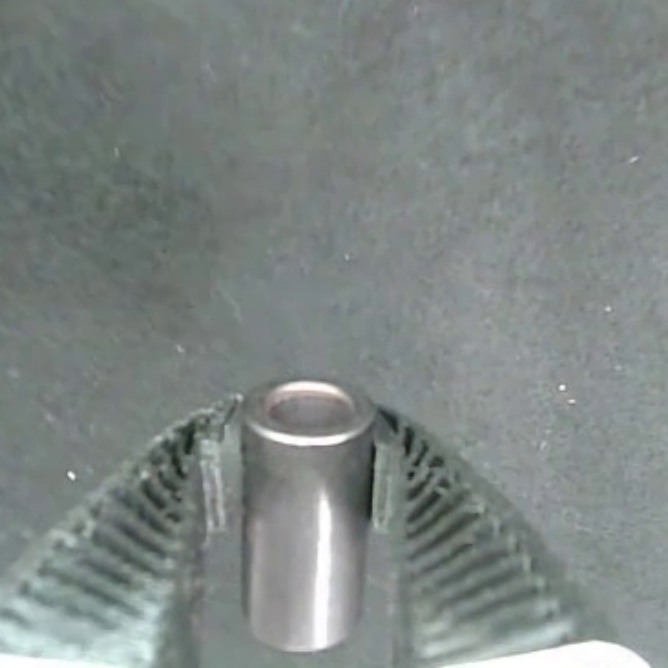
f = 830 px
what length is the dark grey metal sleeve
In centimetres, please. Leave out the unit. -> 4.1
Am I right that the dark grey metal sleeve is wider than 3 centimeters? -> no
